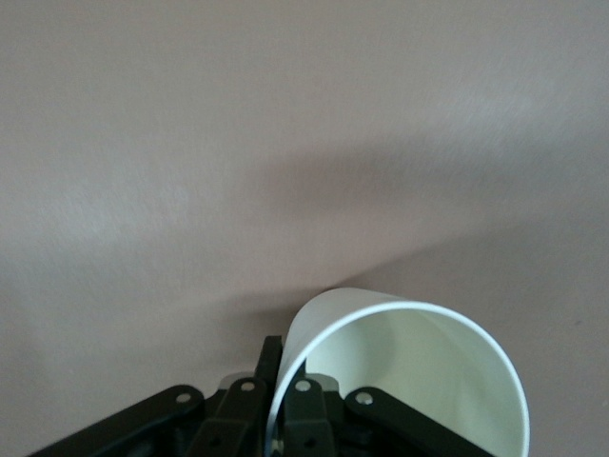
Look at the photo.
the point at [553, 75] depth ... 18.3 cm.
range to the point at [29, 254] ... 18.4 cm.
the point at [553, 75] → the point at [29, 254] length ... 27.8 cm.
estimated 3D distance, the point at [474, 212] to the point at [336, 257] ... 7.5 cm.
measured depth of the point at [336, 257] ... 18.9 cm.
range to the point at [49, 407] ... 19.3 cm.
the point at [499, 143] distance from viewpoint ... 18.5 cm.
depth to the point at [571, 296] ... 19.6 cm.
